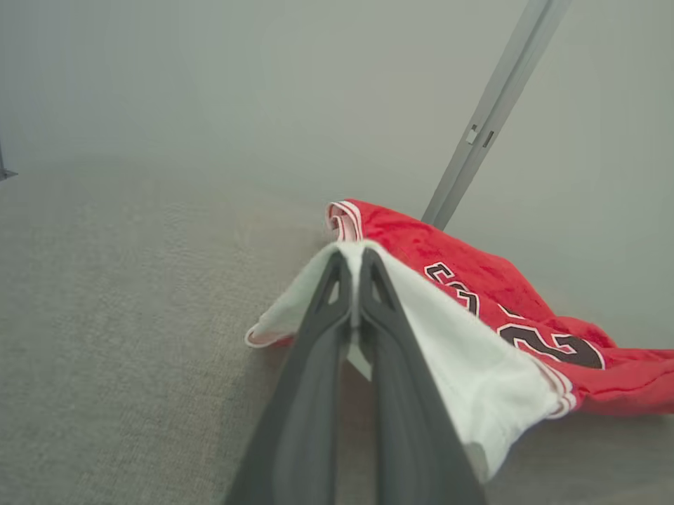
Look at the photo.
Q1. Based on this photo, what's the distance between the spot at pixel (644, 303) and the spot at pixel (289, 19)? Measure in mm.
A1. The distance is about 1108 millimeters.

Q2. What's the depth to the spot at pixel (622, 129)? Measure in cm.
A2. About 66.3 centimeters.

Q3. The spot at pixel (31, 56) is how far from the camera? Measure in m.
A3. Around 0.640 meters.

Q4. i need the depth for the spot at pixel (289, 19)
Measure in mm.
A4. I'd estimate 591 millimeters.

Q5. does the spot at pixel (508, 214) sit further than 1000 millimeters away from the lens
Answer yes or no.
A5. no

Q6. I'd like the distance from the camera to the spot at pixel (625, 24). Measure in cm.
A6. About 56.9 centimeters.

